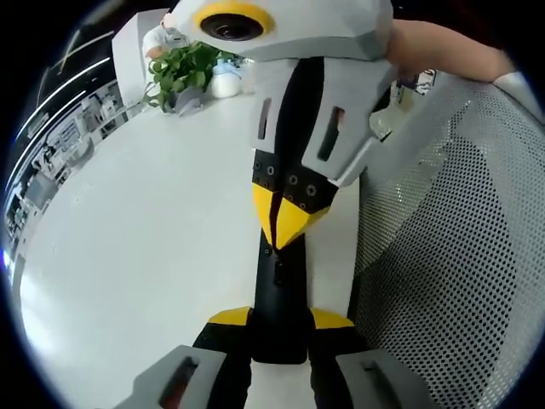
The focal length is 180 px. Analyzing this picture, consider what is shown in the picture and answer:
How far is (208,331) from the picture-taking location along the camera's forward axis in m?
0.073

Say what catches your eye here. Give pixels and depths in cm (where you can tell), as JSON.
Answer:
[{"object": "potted green plant", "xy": [183, 70]}, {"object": "white table", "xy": [128, 239], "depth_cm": 16.6}, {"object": "long black remote control", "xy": [278, 285], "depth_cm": 12.8}, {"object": "white bottle", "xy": [226, 81], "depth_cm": 45.3}]

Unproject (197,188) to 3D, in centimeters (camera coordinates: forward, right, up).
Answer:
(21.5, -10.9, 3.8)

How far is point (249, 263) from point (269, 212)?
0.184ft

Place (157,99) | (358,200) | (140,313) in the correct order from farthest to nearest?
(157,99)
(358,200)
(140,313)

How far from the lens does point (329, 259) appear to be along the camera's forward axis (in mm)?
151

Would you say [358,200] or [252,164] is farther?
[252,164]

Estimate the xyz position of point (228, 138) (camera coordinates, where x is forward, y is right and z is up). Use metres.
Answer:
(0.296, -0.096, 0.144)

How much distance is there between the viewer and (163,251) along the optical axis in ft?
0.519

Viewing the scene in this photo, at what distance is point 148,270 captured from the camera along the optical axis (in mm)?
144

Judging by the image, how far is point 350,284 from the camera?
0.447 ft

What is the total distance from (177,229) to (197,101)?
473 millimetres

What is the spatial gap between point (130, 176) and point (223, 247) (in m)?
0.273

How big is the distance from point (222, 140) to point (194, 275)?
24.6 centimetres

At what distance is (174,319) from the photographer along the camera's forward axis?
0.384ft

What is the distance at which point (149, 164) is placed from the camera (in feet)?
0.876

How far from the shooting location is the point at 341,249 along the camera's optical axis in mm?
157

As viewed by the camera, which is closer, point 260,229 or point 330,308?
point 330,308
